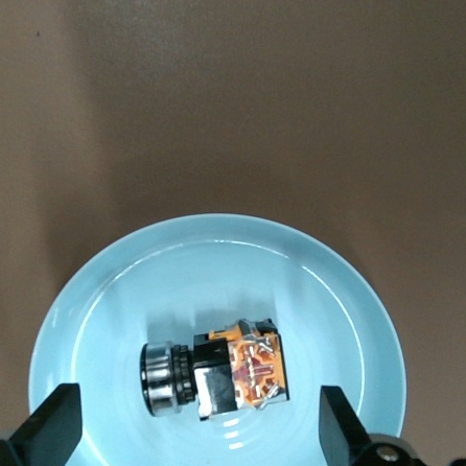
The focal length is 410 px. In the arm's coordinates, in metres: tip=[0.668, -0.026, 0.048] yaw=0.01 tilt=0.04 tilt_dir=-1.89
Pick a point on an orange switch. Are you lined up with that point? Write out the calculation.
Orange switch: at (217, 374)
Where the gripper would land: (203, 385)
Gap right in the image: about 0.007 m
Gap up in the image: about 0.005 m
Image right, in the arm's axes = (cos(yaw), sin(yaw)) = (cos(0.01), sin(0.01)) = (1.000, 0.010)
Image up, in the arm's axes = (-sin(yaw), cos(yaw)) = (-0.010, 1.000)
Move = gap right * image right + gap up * image up = 0.007 * (1.000, 0.010) + 0.005 * (-0.010, 1.000) = (0.007, 0.005) m
Goal = tip + move = (0.668, -0.026) + (0.007, 0.005) = (0.675, -0.021) m
Length of the move = sqrt(0.007^2 + 0.005^2) = 0.009 m
Lined up (within 0.02 m)? 0.009 < 0.02, so yes
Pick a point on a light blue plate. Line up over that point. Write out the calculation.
Light blue plate: at (118, 303)
Where the gripper would land: (203, 385)
Gap right in the image: about -0.044 m
Gap up in the image: about 0.033 m
Image right, in the arm's axes = (cos(yaw), sin(yaw)) = (cos(0.01), sin(0.01)) = (1.000, 0.010)
Image up, in the arm's axes = (-sin(yaw), cos(yaw)) = (-0.010, 1.000)
Move = gap right * image right + gap up * image up = -0.044 * (1.000, 0.010) + 0.033 * (-0.010, 1.000) = (-0.044, 0.033) m
Goal = tip + move = (0.668, -0.026) + (-0.044, 0.033) = (0.624, 0.007) m
Length of the move = sqrt((-0.044)^2 + 0.033^2) = 0.055 m
Lined up already (within 0.02 m)? 0.055 >= 0.02, so no
